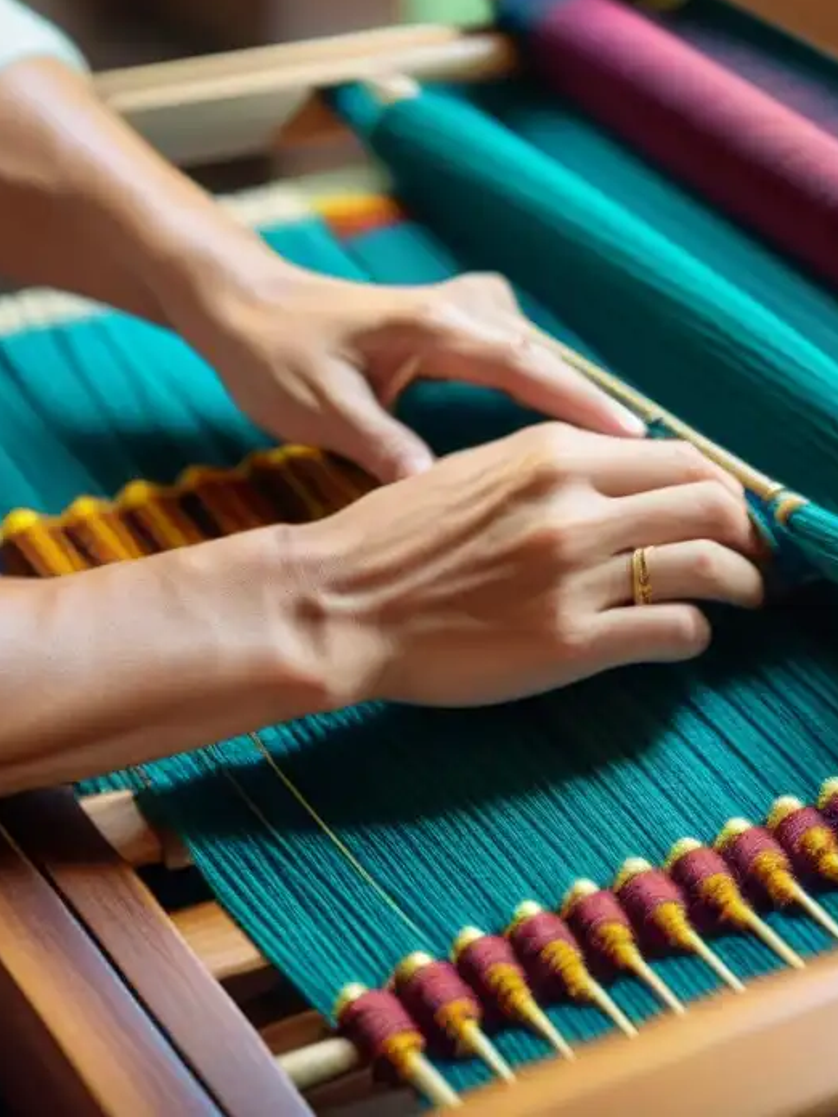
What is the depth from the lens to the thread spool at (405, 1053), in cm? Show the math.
Edges: (346, 987), (454, 1106)
Actual size parallel to the image plane ≈ 5.8 cm
Apparent size = sqrt((454 - 346)^2 + (1106 - 987)^2) = 161 px
Focal length ≈ 1960 px
Distance from the camera = focal length * actual size / apparent size = 1960 * 5.8 / 161 = 70.6 cm
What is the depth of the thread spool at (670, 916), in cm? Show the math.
Edges: (626, 861), (737, 989)
Actual size parallel to the image plane ≈ 6.6 cm
Apparent size = sqrt((737 - 626)^2 + (989 - 861)^2) = 169 px
Distance from the camera = focal length * actual size / apparent size = 1960 * 6.6 / 169 = 76.5 cm
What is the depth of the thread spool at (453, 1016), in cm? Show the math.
Edges: (410, 954), (507, 1079)
Actual size parallel to the image plane ≈ 5.9 cm
Apparent size = sqrt((507 - 410)^2 + (1079 - 954)^2) = 158 px
Distance from the camera = focal length * actual size / apparent size = 1960 * 5.9 / 158 = 73.2 cm
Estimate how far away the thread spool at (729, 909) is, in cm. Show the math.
Edges: (681, 840), (796, 967)
Actual size parallel to the image plane ≈ 6.7 cm
Apparent size = sqrt((796 - 681)^2 + (967 - 840)^2) = 171 px
Distance from the camera = focal length * actual size / apparent size = 1960 * 6.7 / 171 = 76.8 cm
